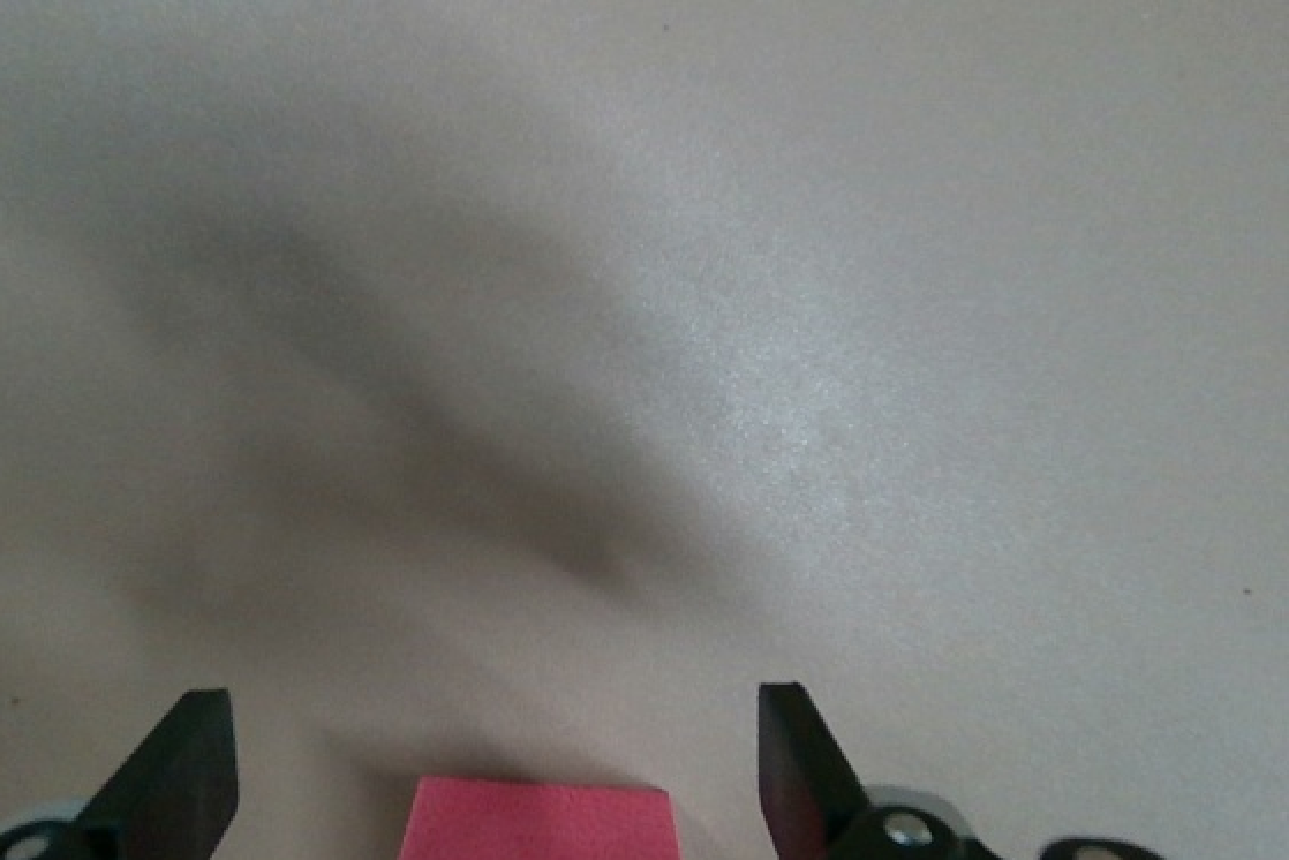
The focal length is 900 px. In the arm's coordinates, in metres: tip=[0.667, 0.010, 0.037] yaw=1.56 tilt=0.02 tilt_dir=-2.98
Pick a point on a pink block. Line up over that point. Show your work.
Pink block: at (492, 851)
Spot straight below the gripper: (508, 614)
Gap right in the image ≈ -0.004 m
Gap up in the image ≈ -0.041 m
Image right, in the arm's axes = (cos(yaw), sin(yaw)) = (cos(1.56), sin(1.56)) = (0.011, 1.000)
Image up, in the arm's axes = (-sin(yaw), cos(yaw)) = (-1.000, 0.011)
Move = gap right · image right + gap up · image up = -0.004 · (0.011, 1.000) + (-0.041) · (-1.000, 0.011) = (0.041, -0.004) m
Target = tip + move = (0.667, 0.010) + (0.041, -0.004) = (0.708, 0.006) m
Length of the move = √(0.041² + (-0.004)²) = 0.041 m
Lined up before the move (within 0.02 m)? 0.041 ≥ 0.02, so no
